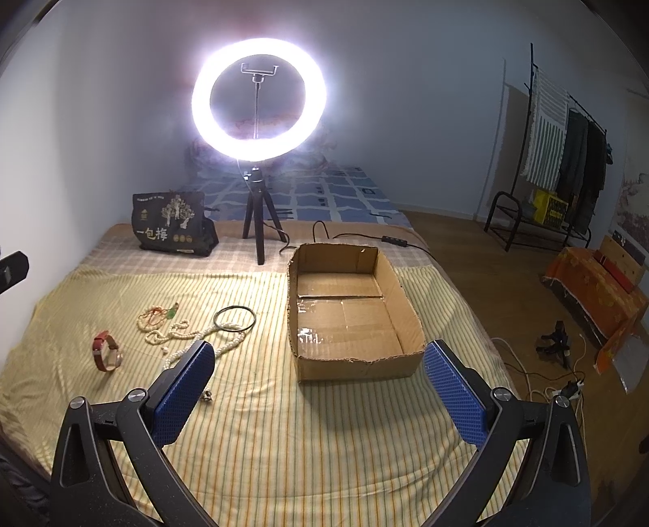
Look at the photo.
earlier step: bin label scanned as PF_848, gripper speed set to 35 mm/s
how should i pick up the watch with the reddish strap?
gently, by the strap

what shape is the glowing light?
it's a round ring with an open middle.

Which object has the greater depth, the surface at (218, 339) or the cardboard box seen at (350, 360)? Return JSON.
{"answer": "surface at (218, 339)"}

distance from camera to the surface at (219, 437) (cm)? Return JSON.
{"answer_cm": 22.2}

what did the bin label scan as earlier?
PF_848

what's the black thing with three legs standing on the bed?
it's a small tripod stand.

